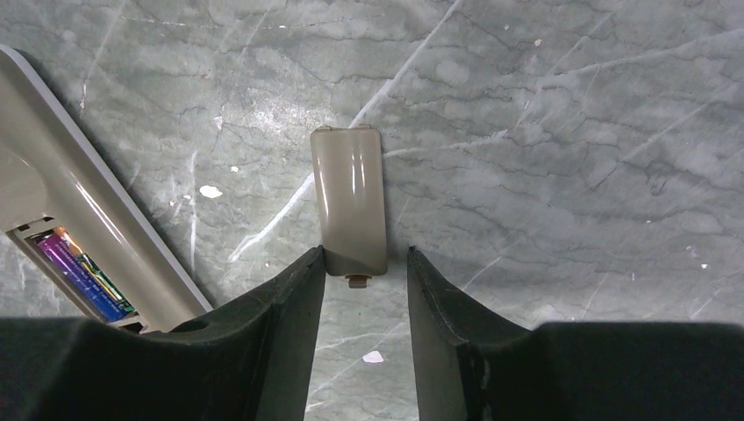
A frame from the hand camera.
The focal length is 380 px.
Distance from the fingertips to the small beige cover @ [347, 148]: 44 mm.
